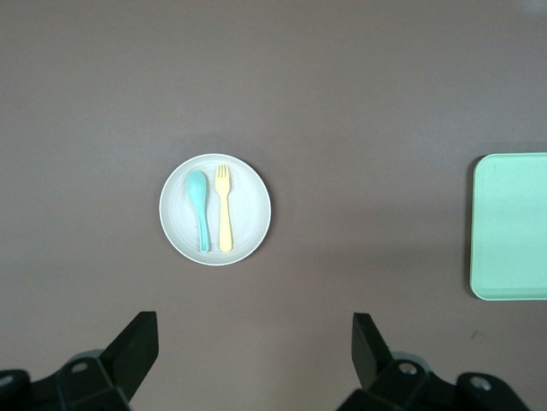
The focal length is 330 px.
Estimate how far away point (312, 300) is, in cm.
61.4
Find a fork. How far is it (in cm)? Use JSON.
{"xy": [223, 171], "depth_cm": 59.2}
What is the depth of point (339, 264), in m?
0.608
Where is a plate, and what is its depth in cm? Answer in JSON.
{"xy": [249, 205], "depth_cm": 60.0}
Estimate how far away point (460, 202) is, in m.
0.595
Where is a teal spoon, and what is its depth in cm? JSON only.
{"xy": [197, 181], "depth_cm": 58.5}
